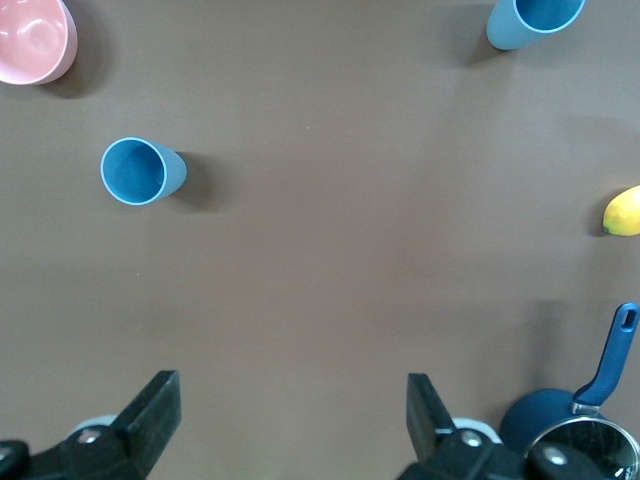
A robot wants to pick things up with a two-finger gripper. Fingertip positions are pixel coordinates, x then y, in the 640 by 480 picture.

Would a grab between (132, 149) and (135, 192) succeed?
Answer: No

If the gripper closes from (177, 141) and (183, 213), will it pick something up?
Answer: No

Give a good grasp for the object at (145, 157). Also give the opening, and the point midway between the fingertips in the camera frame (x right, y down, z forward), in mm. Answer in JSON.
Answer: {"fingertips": [[139, 134], [146, 207]], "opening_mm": 90, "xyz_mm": [-222, -87, 476]}

